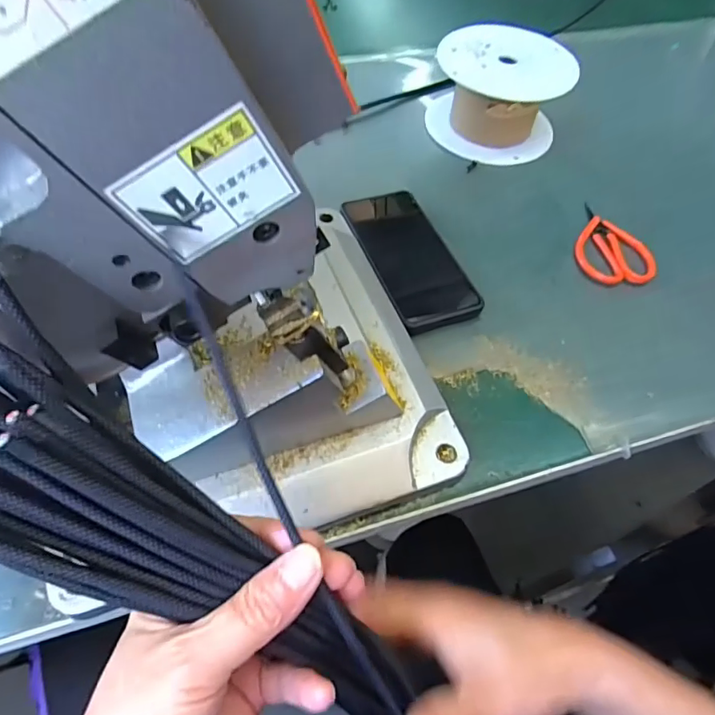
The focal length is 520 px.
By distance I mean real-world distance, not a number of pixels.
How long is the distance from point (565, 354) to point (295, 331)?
0.269m

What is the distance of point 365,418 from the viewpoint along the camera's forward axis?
14.10 inches

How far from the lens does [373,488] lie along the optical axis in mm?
346

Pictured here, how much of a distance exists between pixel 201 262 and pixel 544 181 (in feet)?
1.632

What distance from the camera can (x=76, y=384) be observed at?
173 mm

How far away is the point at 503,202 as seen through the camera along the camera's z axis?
0.557 metres

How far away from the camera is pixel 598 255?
0.512m

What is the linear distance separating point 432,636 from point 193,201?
0.742 feet

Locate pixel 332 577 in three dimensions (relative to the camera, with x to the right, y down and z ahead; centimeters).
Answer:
(-0.9, 8.4, 20.0)

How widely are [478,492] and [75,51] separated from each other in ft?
1.097

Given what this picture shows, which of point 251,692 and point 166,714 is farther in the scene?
point 251,692

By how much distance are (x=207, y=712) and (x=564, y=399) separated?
0.335 meters

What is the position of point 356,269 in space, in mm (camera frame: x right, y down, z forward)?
(-1, -75, 448)

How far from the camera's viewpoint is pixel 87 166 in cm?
15.0

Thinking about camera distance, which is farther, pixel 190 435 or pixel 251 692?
pixel 190 435

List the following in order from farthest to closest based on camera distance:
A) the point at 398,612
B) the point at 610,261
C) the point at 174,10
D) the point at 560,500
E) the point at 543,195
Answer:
the point at 560,500, the point at 543,195, the point at 610,261, the point at 398,612, the point at 174,10

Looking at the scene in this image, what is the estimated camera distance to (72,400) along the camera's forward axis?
0.166 metres

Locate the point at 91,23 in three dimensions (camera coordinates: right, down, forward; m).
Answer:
(-0.062, -0.078, 0.122)

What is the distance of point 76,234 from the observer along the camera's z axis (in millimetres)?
166

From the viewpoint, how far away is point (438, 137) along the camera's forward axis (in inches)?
23.93

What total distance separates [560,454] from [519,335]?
0.111 metres

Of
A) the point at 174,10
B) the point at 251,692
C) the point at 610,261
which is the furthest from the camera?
the point at 610,261

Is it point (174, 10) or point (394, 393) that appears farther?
point (394, 393)
